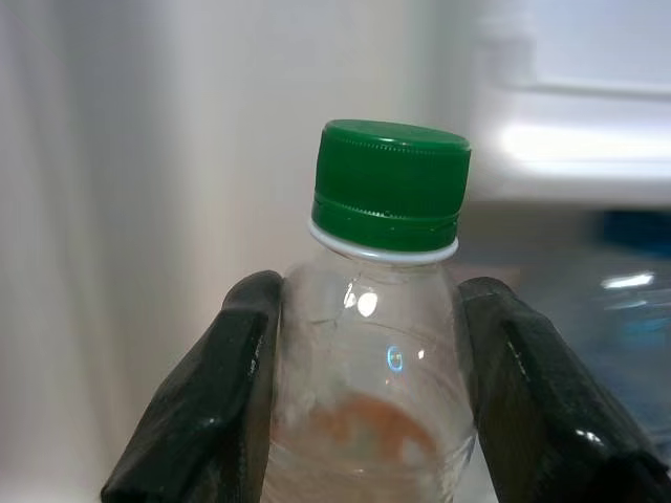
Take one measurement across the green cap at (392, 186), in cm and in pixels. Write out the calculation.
True size ≈ 2.6 cm
Edge pixels: (316, 175), (462, 197)
Size in pixels = √((462 - 316)² + (197 - 175)²) = 148 px
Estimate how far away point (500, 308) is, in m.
0.077
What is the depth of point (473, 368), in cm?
8.5
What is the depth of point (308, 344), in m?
0.084
